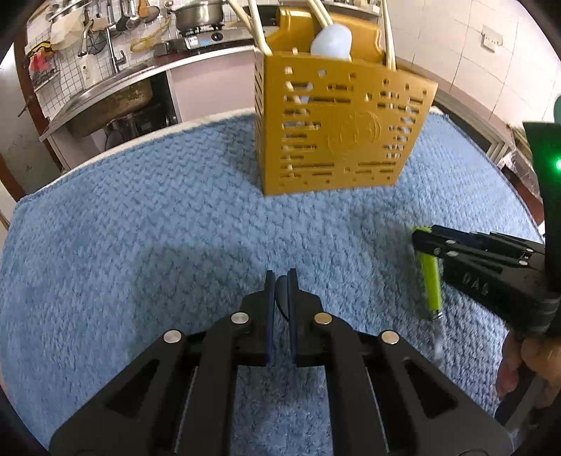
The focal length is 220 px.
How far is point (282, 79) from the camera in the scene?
115mm

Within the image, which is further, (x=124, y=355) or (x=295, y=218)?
(x=295, y=218)

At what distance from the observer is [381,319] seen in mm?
141

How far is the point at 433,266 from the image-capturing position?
5.84 inches

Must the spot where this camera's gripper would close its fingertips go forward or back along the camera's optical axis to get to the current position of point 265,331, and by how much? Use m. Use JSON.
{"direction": "back", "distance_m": 0.060}

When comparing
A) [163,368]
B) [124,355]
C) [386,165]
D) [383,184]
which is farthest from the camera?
[383,184]

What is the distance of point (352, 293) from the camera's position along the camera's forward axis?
153 millimetres

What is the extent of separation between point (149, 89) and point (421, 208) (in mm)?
1061

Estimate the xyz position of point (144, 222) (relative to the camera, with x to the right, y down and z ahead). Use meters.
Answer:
(-0.130, -0.001, 0.180)

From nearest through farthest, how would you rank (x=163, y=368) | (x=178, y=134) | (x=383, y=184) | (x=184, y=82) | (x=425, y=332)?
(x=163, y=368), (x=425, y=332), (x=383, y=184), (x=178, y=134), (x=184, y=82)

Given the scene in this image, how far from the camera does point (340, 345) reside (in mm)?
59

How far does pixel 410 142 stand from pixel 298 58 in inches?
5.46

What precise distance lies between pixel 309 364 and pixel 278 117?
145 mm

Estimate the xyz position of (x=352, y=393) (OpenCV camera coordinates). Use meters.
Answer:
(0.018, 0.043, 0.040)

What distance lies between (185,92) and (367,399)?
1057mm

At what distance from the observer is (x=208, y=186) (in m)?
0.209

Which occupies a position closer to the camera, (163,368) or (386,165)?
(163,368)

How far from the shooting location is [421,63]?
3.089 feet

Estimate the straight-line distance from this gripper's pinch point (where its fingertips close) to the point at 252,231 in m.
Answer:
0.062

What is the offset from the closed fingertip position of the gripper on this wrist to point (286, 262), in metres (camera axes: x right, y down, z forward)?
(0.005, -0.004, 0.035)

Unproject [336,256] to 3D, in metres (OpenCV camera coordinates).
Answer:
(0.045, 0.027, 0.170)

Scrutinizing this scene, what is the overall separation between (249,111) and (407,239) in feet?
0.914

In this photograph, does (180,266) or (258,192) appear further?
(258,192)

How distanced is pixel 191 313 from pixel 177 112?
3.158 ft

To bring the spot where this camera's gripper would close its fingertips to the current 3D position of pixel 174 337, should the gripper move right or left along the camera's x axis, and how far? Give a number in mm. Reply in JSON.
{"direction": "left", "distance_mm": 35}

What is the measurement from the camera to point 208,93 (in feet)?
2.780

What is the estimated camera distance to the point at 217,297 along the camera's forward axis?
0.483ft
